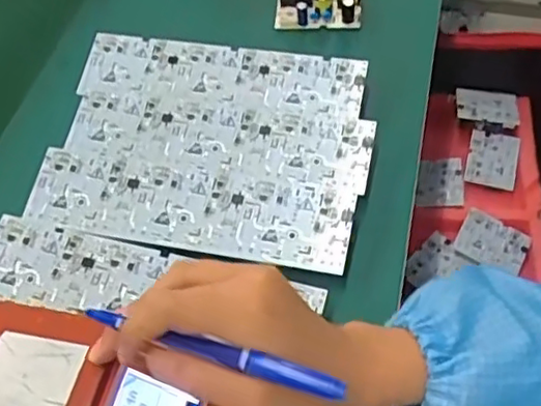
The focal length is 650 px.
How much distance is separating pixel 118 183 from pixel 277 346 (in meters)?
0.229

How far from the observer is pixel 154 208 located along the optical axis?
0.479 m

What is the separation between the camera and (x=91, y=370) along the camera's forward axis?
33.6 cm

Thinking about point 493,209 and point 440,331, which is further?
point 493,209

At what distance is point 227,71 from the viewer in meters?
0.548

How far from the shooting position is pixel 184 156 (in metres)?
0.506

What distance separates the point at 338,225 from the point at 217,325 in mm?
165

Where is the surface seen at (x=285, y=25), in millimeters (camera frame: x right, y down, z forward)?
(14, -165, 606)

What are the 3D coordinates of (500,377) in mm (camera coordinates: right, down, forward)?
(124, 94, 344)

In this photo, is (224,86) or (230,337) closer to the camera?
(230,337)

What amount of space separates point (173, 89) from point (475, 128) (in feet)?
1.473

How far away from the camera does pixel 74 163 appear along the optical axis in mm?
504

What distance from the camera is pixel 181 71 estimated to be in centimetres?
55.2

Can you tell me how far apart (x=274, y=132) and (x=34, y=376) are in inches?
9.81

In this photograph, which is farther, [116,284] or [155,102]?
[155,102]

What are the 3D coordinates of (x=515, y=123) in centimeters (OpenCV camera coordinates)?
(31.7, -10.3, 82.4)

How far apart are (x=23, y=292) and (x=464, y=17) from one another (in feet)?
4.335

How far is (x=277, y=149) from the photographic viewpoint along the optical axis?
19.61 inches

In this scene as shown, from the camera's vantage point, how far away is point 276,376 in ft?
0.996

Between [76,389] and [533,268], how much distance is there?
0.563 meters

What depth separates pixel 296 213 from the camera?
18.13 inches

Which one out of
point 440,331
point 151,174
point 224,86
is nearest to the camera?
point 440,331

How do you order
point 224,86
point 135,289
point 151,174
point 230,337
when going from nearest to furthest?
point 230,337
point 135,289
point 151,174
point 224,86
